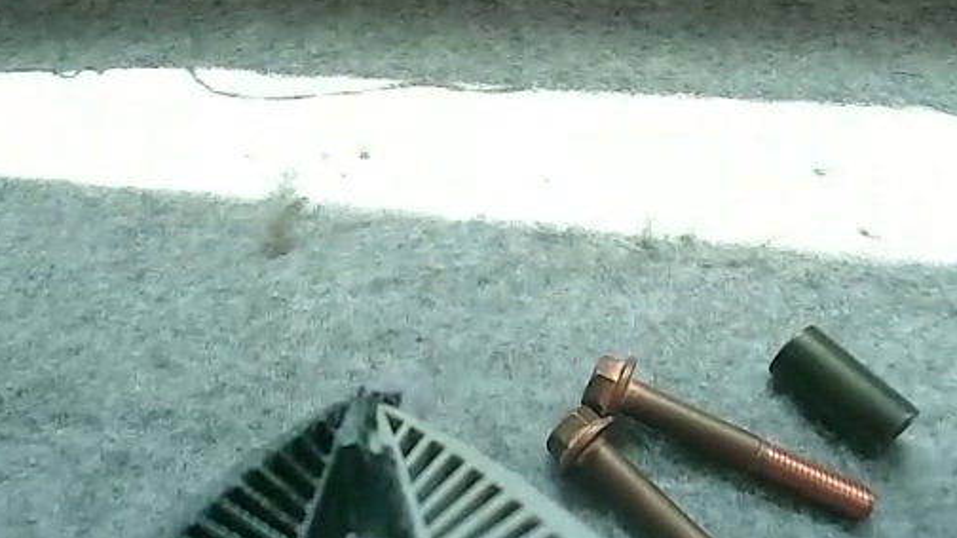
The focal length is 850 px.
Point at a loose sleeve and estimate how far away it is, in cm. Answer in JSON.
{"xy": [844, 386], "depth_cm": 22.5}
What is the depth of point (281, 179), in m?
0.297
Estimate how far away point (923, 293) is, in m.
0.263
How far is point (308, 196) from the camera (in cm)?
29.1
